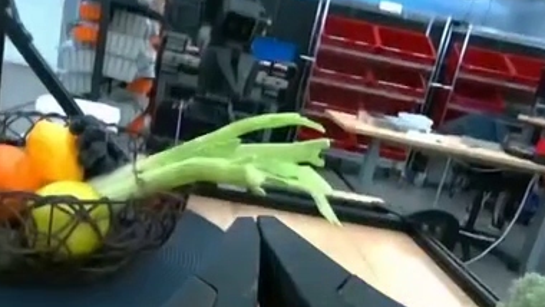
**How far back from the lens is point (220, 38)? Round it.**
0.6 meters.

**I'd like to know which is nearer the camera: point (139, 36) or point (488, 121).**
Point (139, 36) is closer to the camera.

**From where the camera sits, does point (382, 111) lie nearer than point (108, 297)?**
no

